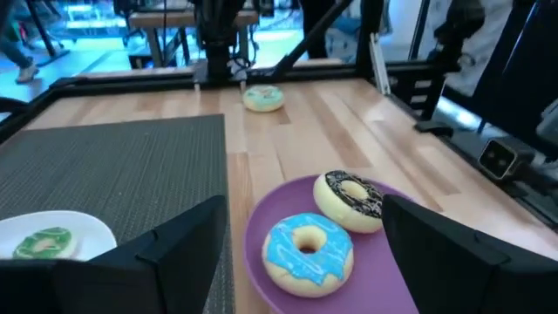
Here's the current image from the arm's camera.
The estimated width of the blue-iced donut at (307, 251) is 80 mm.
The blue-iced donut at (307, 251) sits 268 mm from the camera.
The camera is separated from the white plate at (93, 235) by 279 mm.
